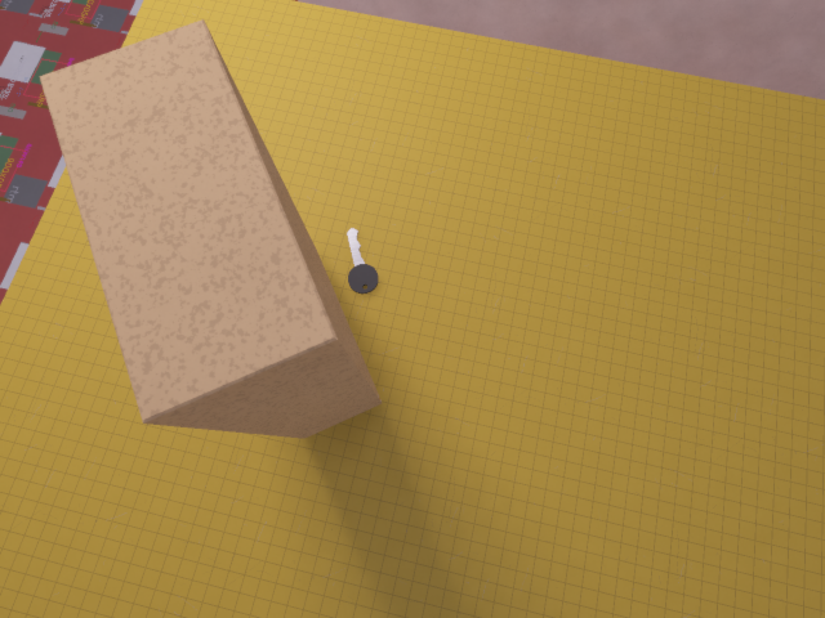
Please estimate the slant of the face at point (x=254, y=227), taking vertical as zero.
90 deg
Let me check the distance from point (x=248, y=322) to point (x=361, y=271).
23.7 centimetres
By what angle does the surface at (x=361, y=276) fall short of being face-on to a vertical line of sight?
0 deg
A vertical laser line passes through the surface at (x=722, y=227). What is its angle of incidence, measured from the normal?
0 deg
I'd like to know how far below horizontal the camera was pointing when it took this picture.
74 deg
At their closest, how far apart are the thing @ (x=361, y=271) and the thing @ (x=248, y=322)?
1.2 centimetres
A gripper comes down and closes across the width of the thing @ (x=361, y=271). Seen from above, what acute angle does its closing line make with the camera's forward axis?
85 deg
